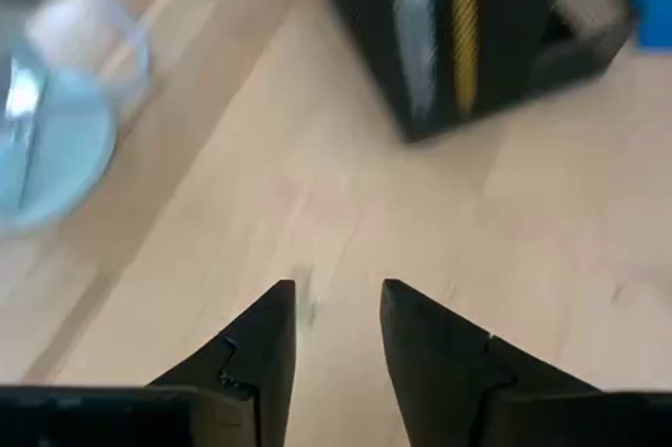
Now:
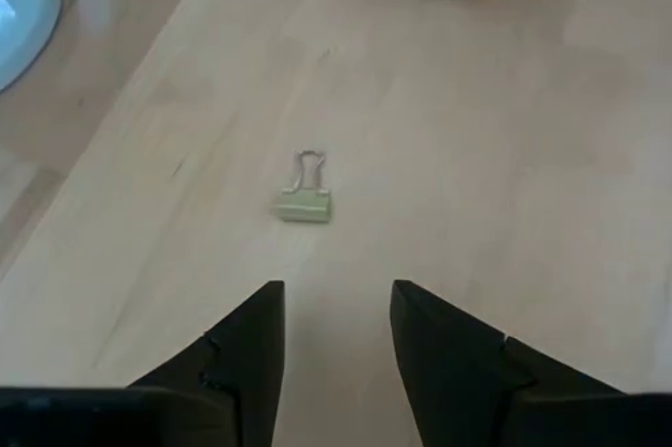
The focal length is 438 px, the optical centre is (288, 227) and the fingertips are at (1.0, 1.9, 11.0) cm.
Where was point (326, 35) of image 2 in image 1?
[317, 175]
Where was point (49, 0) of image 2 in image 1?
[108, 140]
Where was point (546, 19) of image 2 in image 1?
[476, 170]
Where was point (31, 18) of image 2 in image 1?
[96, 155]
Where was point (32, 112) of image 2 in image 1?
[95, 225]
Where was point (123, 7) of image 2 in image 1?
[164, 145]
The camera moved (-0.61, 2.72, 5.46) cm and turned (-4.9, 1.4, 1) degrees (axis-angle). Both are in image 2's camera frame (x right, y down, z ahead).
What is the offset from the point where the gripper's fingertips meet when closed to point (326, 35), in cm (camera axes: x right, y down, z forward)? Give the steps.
Same point in image 1: (317, 175)
Lens distortion: small
With the camera's turn undone = (317, 175) rotated by (4.9, -1.4, -1) degrees = (305, 136)
Parallax in y = 136 - 35 = 101 px
Pixels from centre = 136 - 227 = -91 px
Depth = (focal length * move down - pixels from centre * move ahead) / parallax = (438 * 2.72 - (-91) * 5.46) / 101 = (1191.36 - (-496.86)) / 101 = 1688.22 / 101 = 16.7 cm
Right of the camera = (x - centre x) * depth / focal length = (326 - 288) * 16.7 / 438 = 1.4 cm
Down from the camera = (y - centre y) * depth / focal length = (35 - 227) * 16.7 / 438 = -7.3 cm
From the fingertips = (right, down, depth) - fingertips = (1.4, -7.3, 16.7) - (1.0, 1.9, 11.0) = (0.4, -9.2, 5.7) cm
Is that point where the fingertips would close? no
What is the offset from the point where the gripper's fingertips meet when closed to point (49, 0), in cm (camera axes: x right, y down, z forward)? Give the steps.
Same point in image 1: (108, 140)
Lens distortion: small
With the camera's turn undone = (108, 140) rotated by (4.9, -1.4, -1) degrees = (90, 103)
Parallax in y = 103 - 0 = 103 px
Pixels from centre = 103 - 227 = -124 px
Depth = (focal length * move down - pixels from centre * move ahead) / parallax = (438 * 2.72 - (-124) * 5.46) / 103 = (1191.36 - (-677.04)) / 103 = 1868.4 / 103 = 18.1 cm
Right of the camera ≈ -10.0 cm
Down from the camera ≈ -9.5 cm
From the fingertips = (right, down, depth) - fingertips = (-10.0, -9.5, 18.1) - (1.0, 1.9, 11.0) = (-11.0, -11.4, 7.1) cm
Is that point where the fingertips would close? no
